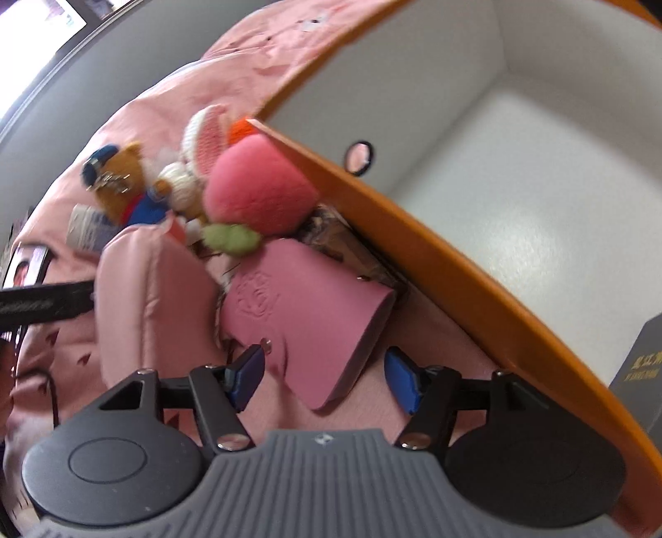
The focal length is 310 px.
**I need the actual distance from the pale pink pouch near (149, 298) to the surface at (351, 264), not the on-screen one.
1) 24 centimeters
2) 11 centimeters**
2

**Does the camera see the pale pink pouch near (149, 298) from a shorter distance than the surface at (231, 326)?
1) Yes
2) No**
1

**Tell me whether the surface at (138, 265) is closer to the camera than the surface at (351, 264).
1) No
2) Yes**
2

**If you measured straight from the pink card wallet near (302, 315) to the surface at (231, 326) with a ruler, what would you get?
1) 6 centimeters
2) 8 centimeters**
1

